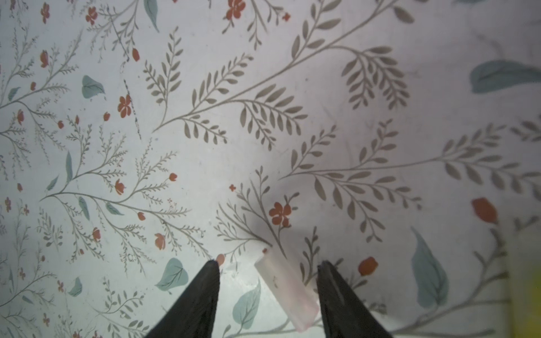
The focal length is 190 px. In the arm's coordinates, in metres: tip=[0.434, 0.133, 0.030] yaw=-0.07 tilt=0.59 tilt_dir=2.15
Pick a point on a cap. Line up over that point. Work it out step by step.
Cap: at (285, 289)
Going straight down, the gripper lands at: (275, 258)
Error right in the image ≈ 0.006 m
Error up in the image ≈ -0.015 m
Image right, in the arm's axes = (cos(yaw), sin(yaw)) = (cos(-0.07), sin(-0.07)) = (0.998, -0.070)
Image up, in the arm's axes = (-sin(yaw), cos(yaw)) = (0.070, 0.998)
Move = error right × image right + error up × image up = 0.006 × (0.998, -0.070) + (-0.015) × (0.070, 0.998) = (0.005, -0.015) m
Goal = tip + move = (0.434, 0.133) + (0.005, -0.015) = (0.439, 0.118) m
Length of the move = √(0.005² + (-0.015)²) = 0.016 m
Lined up before moving (within 0.02 m)? 0.016 < 0.02, so yes
